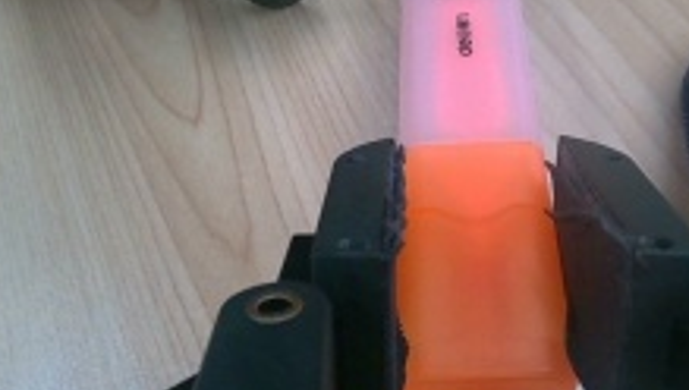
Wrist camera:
- Could you estimate how far the orange highlighter @ column 473, row 143 is from the camera? Reply in plain English.
- It's 10.3 centimetres away.
- How far away from the viewer does the surface at column 577, row 80 sit? Reply in plain English.
- Close to 16.8 centimetres.
- Depth to the surface at column 319, row 303, please. Reply in plain English.
- Its depth is about 7.3 centimetres.
- need distance the surface at column 643, row 89 to the orange highlighter @ column 473, row 143
Reply in plain English.
- Around 8.4 centimetres, point to point.
- The surface at column 442, row 221 from the surface at column 577, row 80, distance? Reply in plain English.
- It's about 9.1 centimetres.
- Estimate how far from the lens the surface at column 347, row 262 is. Reply in plain English.
- It's about 7.5 centimetres away.
- Which object lies further away from the lens, the surface at column 442, row 221 or the surface at column 643, row 89? Reply in plain English.
- The surface at column 643, row 89 is further.
- What's the range from the camera to the surface at column 158, row 215? Reply in plain English.
- Estimated at 16.7 centimetres.
